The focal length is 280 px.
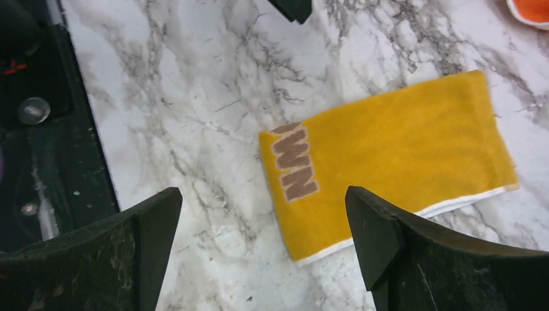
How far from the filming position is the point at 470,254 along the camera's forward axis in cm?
5.8

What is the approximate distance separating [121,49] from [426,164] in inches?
14.04

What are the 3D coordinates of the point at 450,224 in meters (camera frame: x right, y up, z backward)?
(0.181, -0.070, -0.291)

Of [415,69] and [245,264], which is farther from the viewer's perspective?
[415,69]

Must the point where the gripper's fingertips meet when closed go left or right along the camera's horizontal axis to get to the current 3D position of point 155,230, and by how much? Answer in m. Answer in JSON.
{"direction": "left", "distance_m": 0.044}

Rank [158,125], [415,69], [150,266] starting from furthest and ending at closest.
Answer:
[415,69]
[158,125]
[150,266]

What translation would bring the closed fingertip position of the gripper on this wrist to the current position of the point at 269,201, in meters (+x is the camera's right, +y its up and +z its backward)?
(0.000, -0.026, -0.139)

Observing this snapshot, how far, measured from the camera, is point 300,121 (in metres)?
0.287

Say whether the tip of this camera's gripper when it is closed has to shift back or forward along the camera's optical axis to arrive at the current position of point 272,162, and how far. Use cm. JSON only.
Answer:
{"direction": "forward", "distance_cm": 13.1}

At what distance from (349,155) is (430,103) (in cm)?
10.6

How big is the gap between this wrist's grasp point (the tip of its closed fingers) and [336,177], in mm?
149

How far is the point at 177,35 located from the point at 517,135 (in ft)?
1.319

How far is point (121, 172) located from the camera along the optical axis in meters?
0.288

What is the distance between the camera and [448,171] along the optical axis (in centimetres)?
29.0

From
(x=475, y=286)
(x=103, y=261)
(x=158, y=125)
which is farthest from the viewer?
(x=158, y=125)

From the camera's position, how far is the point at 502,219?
11.55 inches

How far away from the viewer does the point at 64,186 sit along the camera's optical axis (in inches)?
11.10

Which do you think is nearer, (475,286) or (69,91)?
(475,286)

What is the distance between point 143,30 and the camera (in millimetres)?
320

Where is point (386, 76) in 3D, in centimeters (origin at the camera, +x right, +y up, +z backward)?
(12.5, 9.2, -32.0)

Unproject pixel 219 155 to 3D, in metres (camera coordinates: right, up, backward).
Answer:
(-0.060, 0.002, -0.295)

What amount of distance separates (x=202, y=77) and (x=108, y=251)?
0.258 m

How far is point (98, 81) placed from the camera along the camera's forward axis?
306 mm

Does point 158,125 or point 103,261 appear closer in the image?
point 103,261

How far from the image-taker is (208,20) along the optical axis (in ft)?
1.067

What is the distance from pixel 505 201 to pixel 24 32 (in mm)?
535

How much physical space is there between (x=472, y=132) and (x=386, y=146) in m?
0.095
